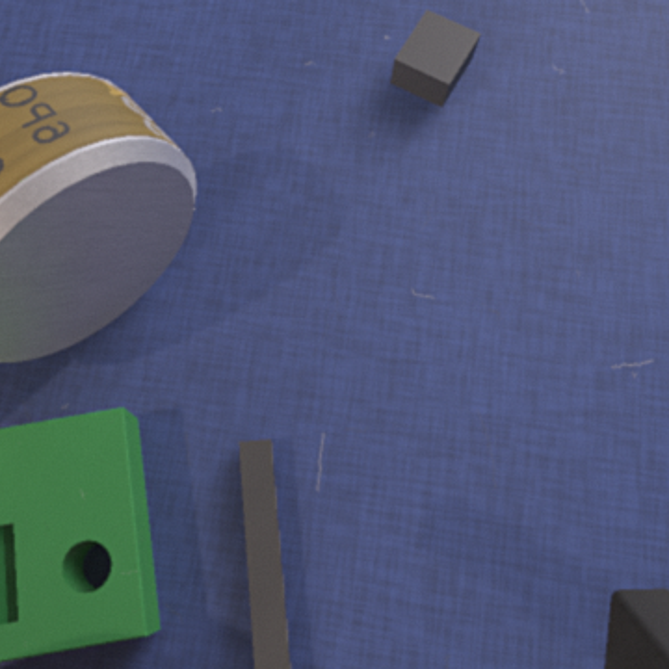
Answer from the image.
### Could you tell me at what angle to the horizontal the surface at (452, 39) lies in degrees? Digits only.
0

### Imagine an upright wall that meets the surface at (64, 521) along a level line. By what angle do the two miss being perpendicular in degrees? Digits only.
0

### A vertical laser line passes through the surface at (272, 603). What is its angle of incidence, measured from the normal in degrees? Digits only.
0

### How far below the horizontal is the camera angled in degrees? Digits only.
72

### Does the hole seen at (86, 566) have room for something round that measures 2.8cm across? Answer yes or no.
No

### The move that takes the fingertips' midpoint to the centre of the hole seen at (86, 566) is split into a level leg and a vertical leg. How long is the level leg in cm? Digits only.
6.0

